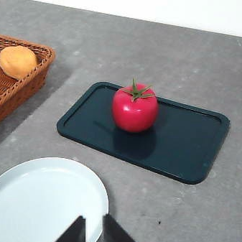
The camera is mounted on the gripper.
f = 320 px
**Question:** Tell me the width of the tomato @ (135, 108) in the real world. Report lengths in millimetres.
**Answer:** Approximately 73 mm

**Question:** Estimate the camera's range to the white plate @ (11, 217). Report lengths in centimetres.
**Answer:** Approximately 45.5 cm

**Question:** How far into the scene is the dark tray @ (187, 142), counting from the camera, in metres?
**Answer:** Approximately 0.524 m

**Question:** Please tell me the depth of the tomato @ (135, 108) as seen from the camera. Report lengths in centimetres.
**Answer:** Approximately 50.3 cm

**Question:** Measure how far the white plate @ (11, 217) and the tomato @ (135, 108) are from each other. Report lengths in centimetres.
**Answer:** Approximately 24.5 cm

